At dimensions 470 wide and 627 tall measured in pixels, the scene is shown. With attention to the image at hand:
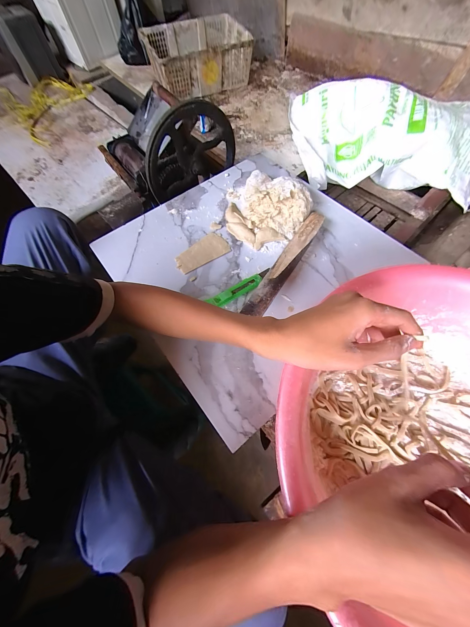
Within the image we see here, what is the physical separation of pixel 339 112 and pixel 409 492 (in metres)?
1.095

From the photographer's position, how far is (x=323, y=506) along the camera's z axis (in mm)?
166

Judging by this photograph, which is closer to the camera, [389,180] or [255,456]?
[389,180]

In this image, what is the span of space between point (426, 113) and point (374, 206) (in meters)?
0.356

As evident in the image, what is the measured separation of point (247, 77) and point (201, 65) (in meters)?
0.260

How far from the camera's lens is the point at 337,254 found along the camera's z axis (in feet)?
1.426

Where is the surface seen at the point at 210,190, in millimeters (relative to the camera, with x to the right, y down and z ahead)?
(-58, -296, 530)

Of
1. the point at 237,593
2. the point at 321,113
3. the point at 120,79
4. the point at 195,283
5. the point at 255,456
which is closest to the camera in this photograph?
the point at 237,593

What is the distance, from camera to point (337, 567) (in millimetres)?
143

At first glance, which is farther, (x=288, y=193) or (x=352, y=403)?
(x=288, y=193)

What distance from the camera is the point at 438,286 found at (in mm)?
303

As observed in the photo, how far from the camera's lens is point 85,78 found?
1.195 metres

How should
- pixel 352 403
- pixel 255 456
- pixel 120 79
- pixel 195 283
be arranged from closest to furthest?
pixel 352 403, pixel 195 283, pixel 255 456, pixel 120 79

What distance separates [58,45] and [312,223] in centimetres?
170.5

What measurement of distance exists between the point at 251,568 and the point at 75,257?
1.794ft

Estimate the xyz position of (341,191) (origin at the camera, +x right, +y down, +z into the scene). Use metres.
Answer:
(0.503, -0.576, 1.042)

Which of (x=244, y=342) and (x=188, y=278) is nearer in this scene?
(x=244, y=342)

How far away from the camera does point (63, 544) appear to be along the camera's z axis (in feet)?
1.183

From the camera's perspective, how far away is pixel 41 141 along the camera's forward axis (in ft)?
3.284

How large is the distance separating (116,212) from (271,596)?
0.983 metres

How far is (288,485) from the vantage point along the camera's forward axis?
203 millimetres

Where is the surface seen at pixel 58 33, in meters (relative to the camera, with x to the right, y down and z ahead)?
(-0.849, -1.345, 1.061)

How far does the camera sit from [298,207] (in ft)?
1.473
